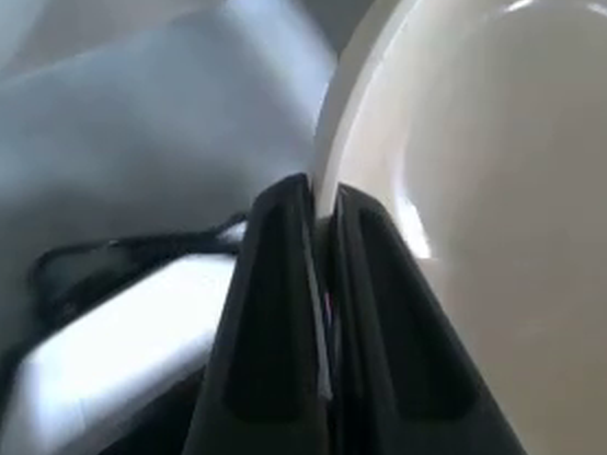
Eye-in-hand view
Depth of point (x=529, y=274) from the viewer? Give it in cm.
18.9 centimetres
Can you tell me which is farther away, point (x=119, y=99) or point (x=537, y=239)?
point (x=119, y=99)
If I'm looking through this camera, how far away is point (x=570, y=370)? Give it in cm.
18.9 centimetres
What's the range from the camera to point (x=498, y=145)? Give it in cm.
17.6 centimetres
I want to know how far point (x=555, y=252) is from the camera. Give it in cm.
18.9 centimetres
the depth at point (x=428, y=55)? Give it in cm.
15.3 centimetres
